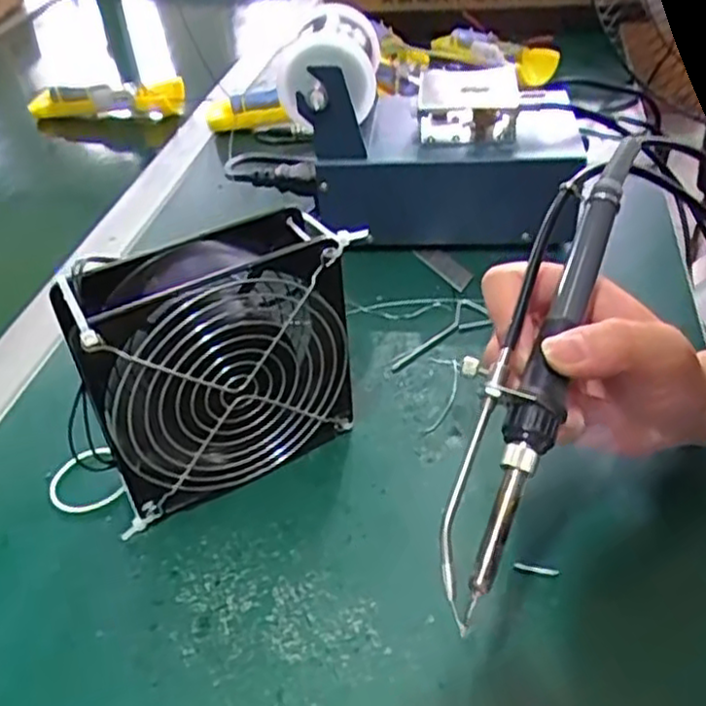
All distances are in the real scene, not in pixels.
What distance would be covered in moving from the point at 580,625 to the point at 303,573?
0.400 ft

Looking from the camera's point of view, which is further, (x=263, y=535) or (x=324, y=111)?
(x=324, y=111)

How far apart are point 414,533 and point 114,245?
338 mm

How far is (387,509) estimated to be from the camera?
1.148 ft

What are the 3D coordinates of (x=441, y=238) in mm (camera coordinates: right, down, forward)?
(64, -83, 517)

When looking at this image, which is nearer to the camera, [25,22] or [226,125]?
[226,125]

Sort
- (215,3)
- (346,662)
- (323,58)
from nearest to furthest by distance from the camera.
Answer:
(346,662) < (323,58) < (215,3)

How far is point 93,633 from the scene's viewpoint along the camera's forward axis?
1.011ft

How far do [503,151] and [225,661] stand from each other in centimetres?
35.0

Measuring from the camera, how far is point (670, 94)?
691 millimetres

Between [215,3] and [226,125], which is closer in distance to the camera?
[226,125]

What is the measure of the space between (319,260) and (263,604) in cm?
15.4

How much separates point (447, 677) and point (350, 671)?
3.9 cm

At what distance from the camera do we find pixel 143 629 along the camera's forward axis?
12.12 inches

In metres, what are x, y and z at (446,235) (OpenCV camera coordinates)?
(0.068, -0.085, 0.519)

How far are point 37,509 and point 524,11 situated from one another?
719 millimetres

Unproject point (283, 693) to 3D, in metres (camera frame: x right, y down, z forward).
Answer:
(-0.027, 0.134, 0.282)

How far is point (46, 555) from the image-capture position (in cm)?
34.2

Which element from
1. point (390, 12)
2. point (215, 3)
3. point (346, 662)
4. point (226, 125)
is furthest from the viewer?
point (215, 3)

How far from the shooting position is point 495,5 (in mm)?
780

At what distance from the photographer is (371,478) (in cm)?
36.5

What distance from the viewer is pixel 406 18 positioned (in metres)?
0.76

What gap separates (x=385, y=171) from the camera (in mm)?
482
